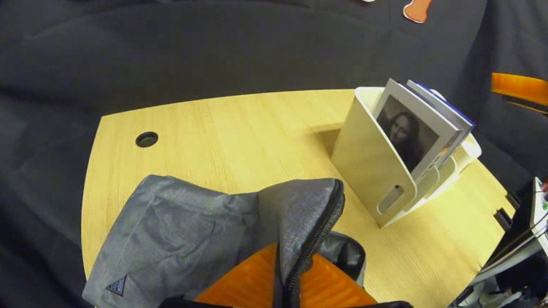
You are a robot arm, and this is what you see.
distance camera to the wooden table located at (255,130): 22.3 inches
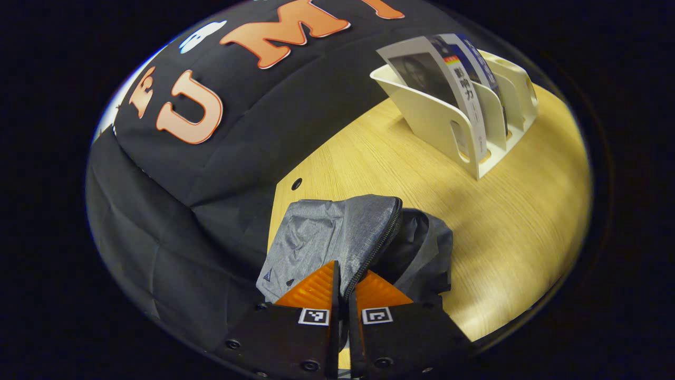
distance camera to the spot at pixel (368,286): 3.8 inches
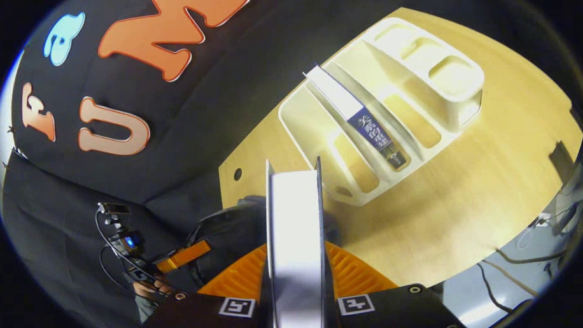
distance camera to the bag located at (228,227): 15.5 inches
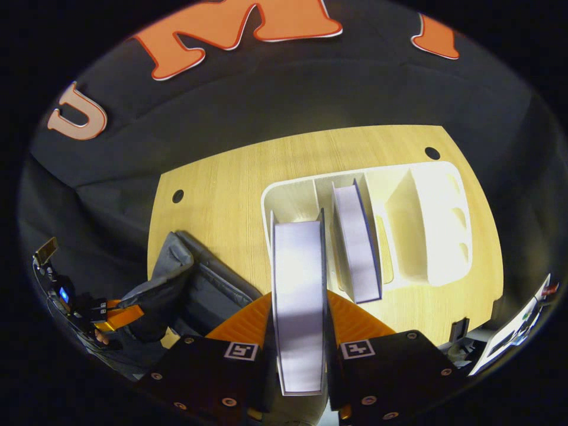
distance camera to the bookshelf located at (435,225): 9.4 inches
